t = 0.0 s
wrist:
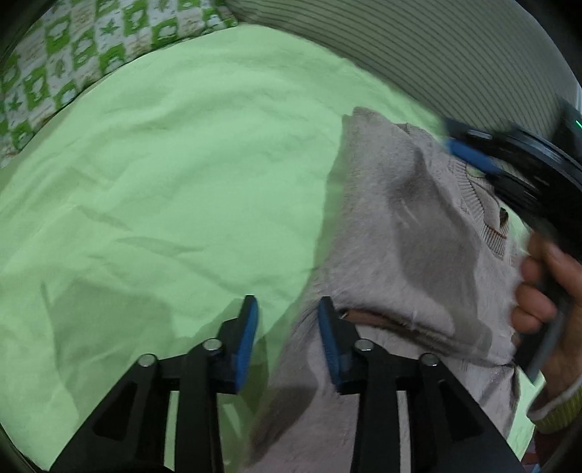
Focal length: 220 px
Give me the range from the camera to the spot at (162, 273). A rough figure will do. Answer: 0.13 m.
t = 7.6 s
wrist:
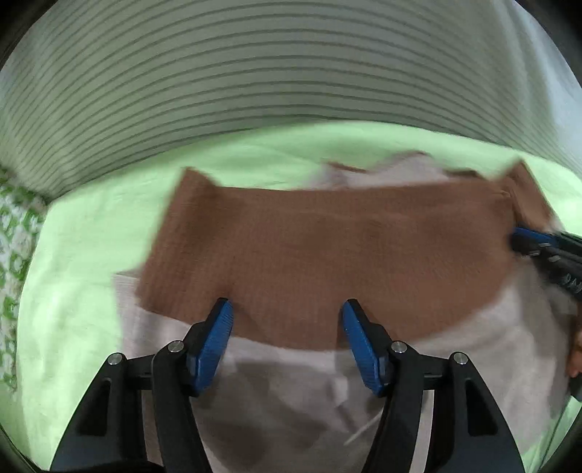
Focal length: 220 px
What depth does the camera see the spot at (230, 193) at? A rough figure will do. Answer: 0.15 m.
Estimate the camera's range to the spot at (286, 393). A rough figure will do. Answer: 0.10 m.
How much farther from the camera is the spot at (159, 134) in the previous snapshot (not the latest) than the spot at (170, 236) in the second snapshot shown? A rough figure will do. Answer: 0.02 m.
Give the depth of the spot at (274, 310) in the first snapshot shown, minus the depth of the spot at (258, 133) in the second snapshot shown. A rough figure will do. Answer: -0.03 m.
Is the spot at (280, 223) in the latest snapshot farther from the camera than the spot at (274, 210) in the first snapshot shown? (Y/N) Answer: N.
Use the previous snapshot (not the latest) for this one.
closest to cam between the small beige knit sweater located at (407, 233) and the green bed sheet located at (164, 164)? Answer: The green bed sheet.
